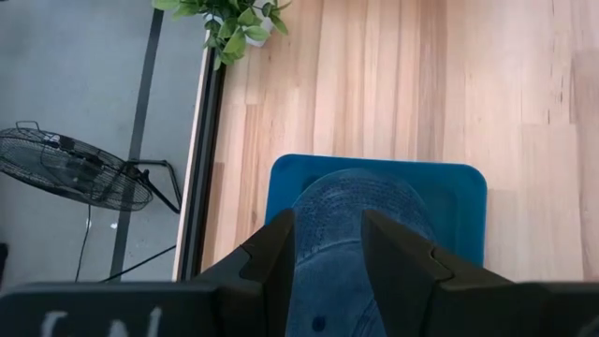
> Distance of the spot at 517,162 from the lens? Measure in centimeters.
29 centimeters.
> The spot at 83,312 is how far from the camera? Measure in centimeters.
3 centimeters.
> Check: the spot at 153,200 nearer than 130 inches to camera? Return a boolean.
True
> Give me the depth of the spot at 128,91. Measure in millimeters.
1650 millimeters.
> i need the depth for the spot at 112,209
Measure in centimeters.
137 centimeters.
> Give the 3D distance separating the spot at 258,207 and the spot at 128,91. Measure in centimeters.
165 centimeters.
